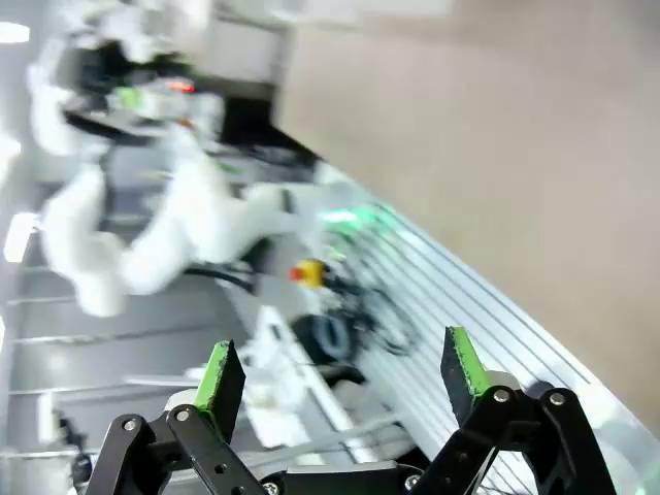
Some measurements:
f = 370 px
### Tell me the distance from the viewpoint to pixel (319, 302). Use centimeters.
105.2 centimeters.

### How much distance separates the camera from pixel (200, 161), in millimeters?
788 millimeters.

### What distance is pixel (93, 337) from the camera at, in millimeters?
3249 millimeters.

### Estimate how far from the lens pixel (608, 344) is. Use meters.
0.317 meters.

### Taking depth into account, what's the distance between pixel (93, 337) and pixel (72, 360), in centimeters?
34.4 centimeters.

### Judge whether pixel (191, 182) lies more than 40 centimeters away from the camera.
Yes.

